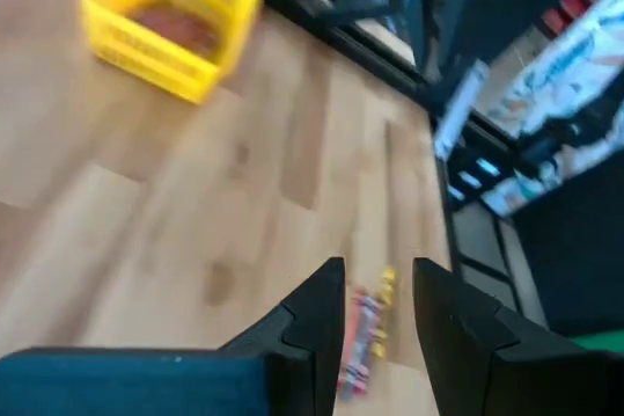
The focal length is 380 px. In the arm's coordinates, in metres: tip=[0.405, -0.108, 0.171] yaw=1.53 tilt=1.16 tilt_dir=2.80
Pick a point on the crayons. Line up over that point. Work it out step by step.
Crayons: at (364, 336)
Spot straight below the gripper: (198, 409)
Offset right in the image ≈ 0.118 m
Offset up in the image ≈ 0.069 m
Image right, in the arm's axes = (cos(yaw), sin(yaw)) = (cos(1.53), sin(1.53)) = (0.041, 0.999)
Image up, in the arm's axes = (-sin(yaw), cos(yaw)) = (-0.999, 0.041)
Move = offset right × image right + offset up × image up = 0.118 × (0.041, 0.999) + 0.069 × (-0.999, 0.041) = (-0.064, 0.121) m
Target = tip + move = (0.405, -0.108) + (-0.064, 0.121) = (0.341, 0.013) m
Length of the move = √((-0.064)² + 0.121²) = 0.137 m
Lined up before moving (within 0.02 m)? 0.137 ≥ 0.02, so no
